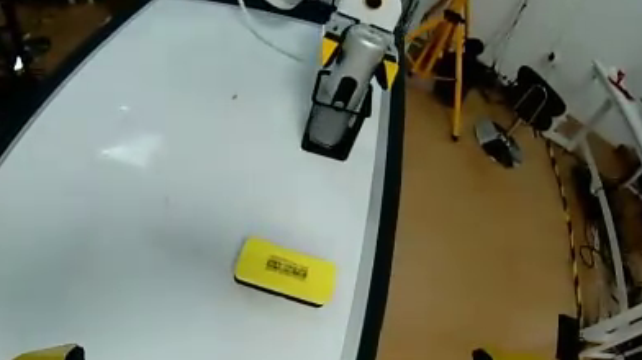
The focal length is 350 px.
Operator: teleop here, will the yellow eraser fit between the pads at 22 millimetres open? Yes or no?
Robot: no
Operator: how big is the yellow eraser lengthwise
In millimeters, please. Roughly is fine. Don't use digits.
Robot: one hundred eleven millimetres
Operator: For this image, determine the depth of the yellow eraser. In millimeters, please. Roughly is fine. Don't use digits.
Robot: three hundred seventy-seven millimetres
